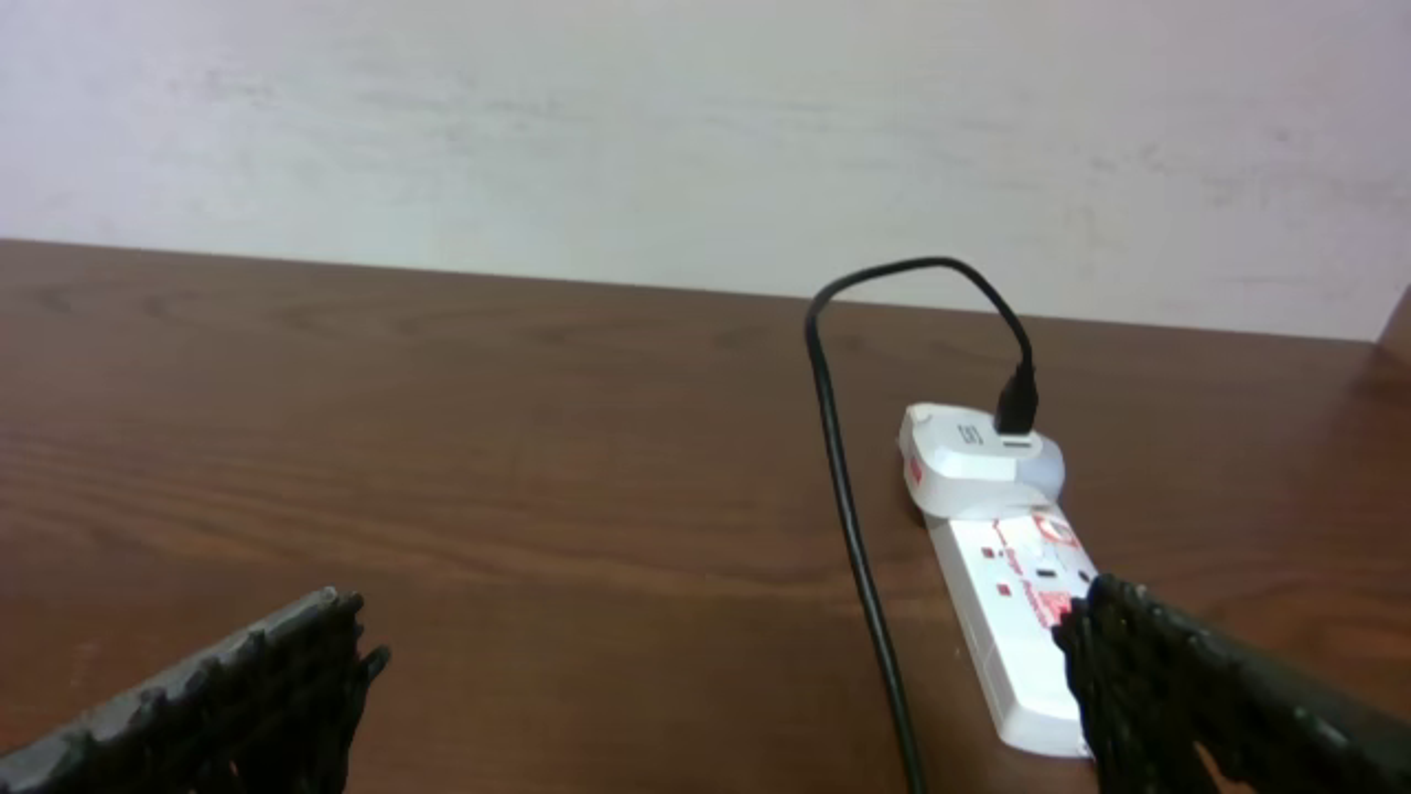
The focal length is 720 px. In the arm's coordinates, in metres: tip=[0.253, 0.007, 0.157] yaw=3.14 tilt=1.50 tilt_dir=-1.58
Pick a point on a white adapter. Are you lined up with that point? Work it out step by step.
White adapter: pixel (982, 475)
Going straight down, the gripper lands: below the picture
Gap right in the picture ≈ 0.134 m
Gap up in the picture ≈ 0.204 m
Picture right, in the arm's axes = (cos(yaw), sin(yaw)) = (cos(3.14), sin(3.14)) = (-1.000, 0.002)
Picture up, in the arm's axes = (-sin(yaw), cos(yaw)) = (-0.002, -1.000)
Move = gap right × picture right + gap up × picture up = 0.134 × (-1.000, 0.002) + 0.204 × (-0.002, -1.000) = (-0.134, -0.204) m
New position = tip + move = (0.253, 0.007) + (-0.134, -0.204) = (0.119, -0.197) m
Distance to move = √((-0.134)² + (-0.204)²) = 0.244 m
Lined up (within 0.02 m)? 0.244 ≥ 0.02, so no
